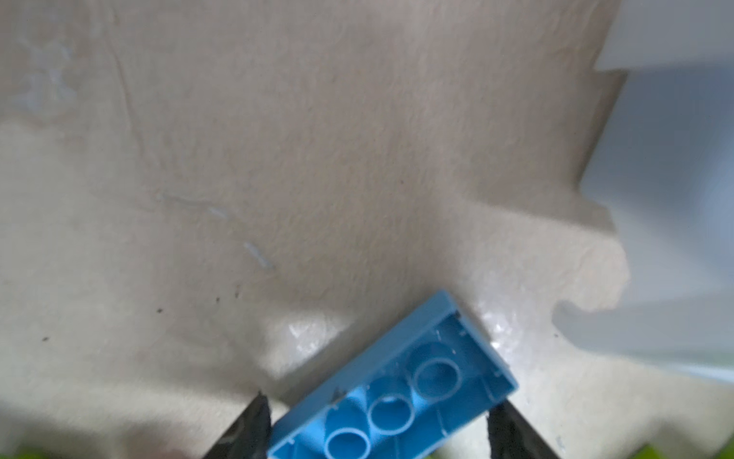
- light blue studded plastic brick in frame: yep
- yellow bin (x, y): not in the image
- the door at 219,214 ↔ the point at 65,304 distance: not in this picture
